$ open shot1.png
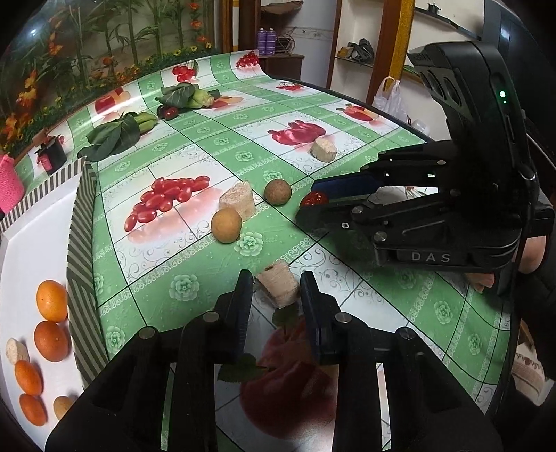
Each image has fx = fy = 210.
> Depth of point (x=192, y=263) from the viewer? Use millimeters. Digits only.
137
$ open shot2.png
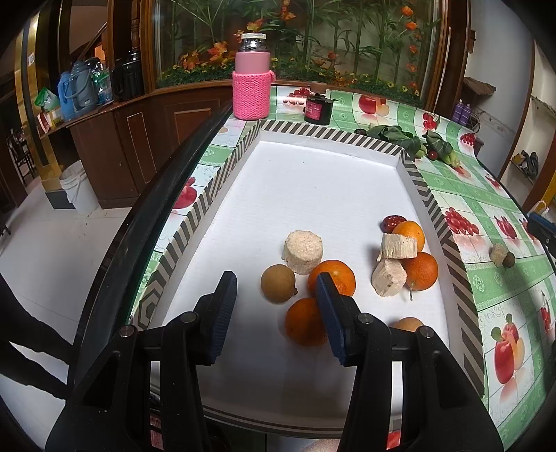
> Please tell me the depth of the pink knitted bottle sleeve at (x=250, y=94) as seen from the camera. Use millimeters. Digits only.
332
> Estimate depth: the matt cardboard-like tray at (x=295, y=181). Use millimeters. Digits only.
224
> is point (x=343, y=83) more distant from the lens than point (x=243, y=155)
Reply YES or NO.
YES.
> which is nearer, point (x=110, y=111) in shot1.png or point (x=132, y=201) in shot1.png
point (x=132, y=201) in shot1.png
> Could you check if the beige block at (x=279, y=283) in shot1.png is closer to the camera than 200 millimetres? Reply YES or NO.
YES.
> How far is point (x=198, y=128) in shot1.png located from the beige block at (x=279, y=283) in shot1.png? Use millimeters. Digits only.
255
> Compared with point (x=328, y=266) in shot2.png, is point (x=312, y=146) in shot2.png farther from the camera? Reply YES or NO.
YES.
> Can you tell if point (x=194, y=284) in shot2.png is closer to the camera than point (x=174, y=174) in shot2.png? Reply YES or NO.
YES.
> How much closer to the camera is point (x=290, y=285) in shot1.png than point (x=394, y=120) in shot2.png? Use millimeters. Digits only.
321
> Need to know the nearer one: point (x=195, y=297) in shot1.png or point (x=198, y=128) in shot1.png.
point (x=195, y=297) in shot1.png
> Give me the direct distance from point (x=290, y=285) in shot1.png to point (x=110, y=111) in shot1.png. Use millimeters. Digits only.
499
